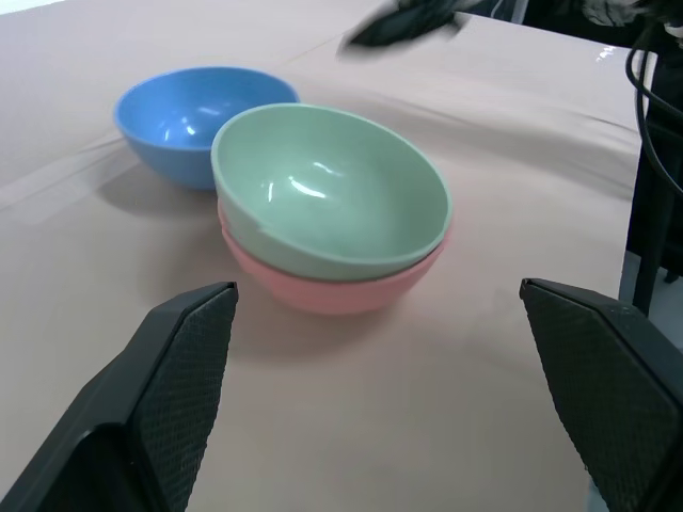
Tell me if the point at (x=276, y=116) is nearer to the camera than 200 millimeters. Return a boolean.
false
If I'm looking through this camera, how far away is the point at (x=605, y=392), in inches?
2.8
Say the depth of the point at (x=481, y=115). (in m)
0.434
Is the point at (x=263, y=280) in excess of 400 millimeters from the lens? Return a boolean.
false
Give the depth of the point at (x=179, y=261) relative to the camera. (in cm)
26.5
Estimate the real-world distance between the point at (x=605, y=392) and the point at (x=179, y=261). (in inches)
9.6
